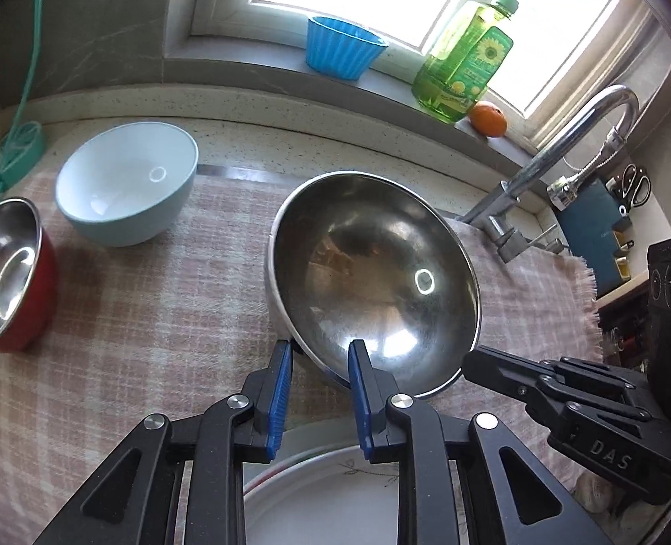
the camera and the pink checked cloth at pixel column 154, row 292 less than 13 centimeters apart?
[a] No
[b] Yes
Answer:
a
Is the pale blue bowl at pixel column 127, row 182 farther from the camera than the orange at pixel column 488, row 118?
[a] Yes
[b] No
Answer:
b
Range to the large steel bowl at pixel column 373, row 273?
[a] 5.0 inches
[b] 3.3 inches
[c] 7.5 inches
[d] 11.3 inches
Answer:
c
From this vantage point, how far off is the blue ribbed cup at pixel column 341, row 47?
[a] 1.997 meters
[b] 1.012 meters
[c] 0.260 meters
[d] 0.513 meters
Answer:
c
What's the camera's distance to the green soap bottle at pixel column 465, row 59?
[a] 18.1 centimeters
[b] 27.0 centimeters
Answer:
b
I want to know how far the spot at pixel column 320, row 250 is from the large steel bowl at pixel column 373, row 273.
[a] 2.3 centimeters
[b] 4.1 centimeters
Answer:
b
